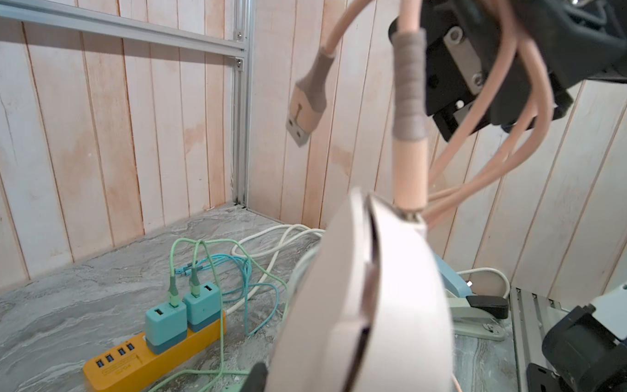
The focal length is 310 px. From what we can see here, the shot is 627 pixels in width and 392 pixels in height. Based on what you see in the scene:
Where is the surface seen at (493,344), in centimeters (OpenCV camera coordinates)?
(28.4, 21.8, 46.8)

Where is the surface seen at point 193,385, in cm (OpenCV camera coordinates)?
(-3.4, 5.1, 9.1)

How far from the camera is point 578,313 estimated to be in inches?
12.45

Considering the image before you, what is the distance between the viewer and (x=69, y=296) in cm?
48.4

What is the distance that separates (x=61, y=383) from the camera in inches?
14.29

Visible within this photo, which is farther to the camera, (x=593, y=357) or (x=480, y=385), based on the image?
(x=593, y=357)

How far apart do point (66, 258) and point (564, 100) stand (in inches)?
28.24

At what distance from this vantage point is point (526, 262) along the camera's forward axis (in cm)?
59.6

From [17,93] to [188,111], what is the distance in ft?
0.94

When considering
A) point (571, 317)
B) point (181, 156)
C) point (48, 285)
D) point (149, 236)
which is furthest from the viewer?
point (181, 156)

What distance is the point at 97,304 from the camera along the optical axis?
476mm

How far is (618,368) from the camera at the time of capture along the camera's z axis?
0.27 meters

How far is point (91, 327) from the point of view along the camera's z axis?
0.44 m

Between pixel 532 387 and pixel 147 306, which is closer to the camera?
pixel 532 387

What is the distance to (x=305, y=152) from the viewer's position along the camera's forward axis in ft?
2.57

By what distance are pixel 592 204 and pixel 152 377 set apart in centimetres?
72.2

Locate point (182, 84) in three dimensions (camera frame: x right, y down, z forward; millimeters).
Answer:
(-279, -225, 687)

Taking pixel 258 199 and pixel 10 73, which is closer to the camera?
pixel 10 73

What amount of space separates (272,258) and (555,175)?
1.814 ft

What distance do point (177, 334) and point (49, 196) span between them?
13.80 inches

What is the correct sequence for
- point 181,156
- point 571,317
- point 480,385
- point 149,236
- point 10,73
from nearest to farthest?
point 480,385
point 571,317
point 10,73
point 149,236
point 181,156

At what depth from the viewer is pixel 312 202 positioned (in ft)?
2.65

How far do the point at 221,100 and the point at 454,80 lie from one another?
71.8cm
